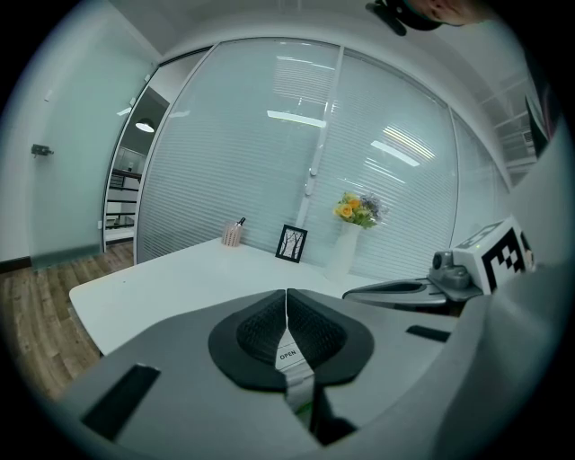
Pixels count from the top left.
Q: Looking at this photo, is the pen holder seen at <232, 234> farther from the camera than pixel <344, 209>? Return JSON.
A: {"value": true}
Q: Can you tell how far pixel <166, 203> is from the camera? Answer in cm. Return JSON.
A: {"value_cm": 68}
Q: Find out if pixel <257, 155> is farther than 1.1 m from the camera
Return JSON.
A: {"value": false}
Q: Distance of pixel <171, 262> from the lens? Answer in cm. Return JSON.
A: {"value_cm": 29}
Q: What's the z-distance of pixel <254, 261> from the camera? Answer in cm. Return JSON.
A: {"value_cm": 48}
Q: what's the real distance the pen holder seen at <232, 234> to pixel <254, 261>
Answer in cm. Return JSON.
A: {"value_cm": 17}
